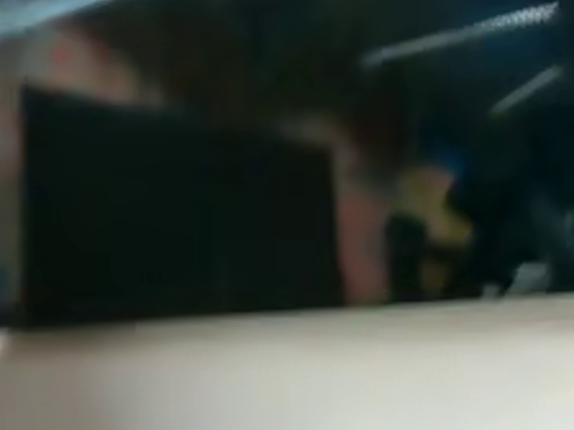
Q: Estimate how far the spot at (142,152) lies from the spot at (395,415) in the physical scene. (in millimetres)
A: The distance is about 780 mm.
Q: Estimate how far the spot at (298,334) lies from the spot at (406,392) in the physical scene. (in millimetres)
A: The distance is about 130 mm.
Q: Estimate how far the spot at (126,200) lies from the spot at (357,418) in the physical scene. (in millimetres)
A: The distance is about 662 mm.
